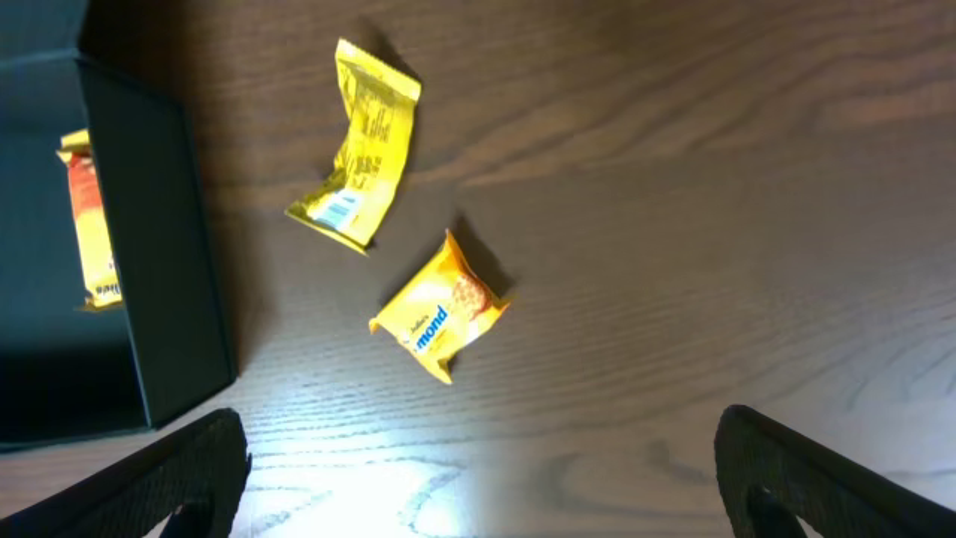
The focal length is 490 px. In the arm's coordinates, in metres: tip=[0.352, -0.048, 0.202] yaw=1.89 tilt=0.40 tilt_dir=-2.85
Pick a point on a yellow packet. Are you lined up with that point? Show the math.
Yellow packet: pixel (344, 209)
Spot straight below the gripper: (471, 317)
Offset right in the image ≈ -0.072 m
Offset up in the image ≈ 0.061 m
Image right, in the arm's axes = (cos(yaw), sin(yaw)) = (cos(1.89), sin(1.89)) = (-0.314, 0.949)
Image up, in the arm's axes = (-sin(yaw), cos(yaw)) = (-0.949, -0.314)
Move = offset right * image right + offset up * image up = -0.072 * (-0.314, 0.949) + 0.061 * (-0.949, -0.314) = (-0.035, -0.087) m
New position = tip + move = (0.352, -0.048) + (-0.035, -0.087) = (0.317, -0.135) m
Distance to move = sqrt((-0.035)^2 + (-0.087)^2) = 0.094 m
Lined up (within 0.02 m)? 0.094 >= 0.02, so no
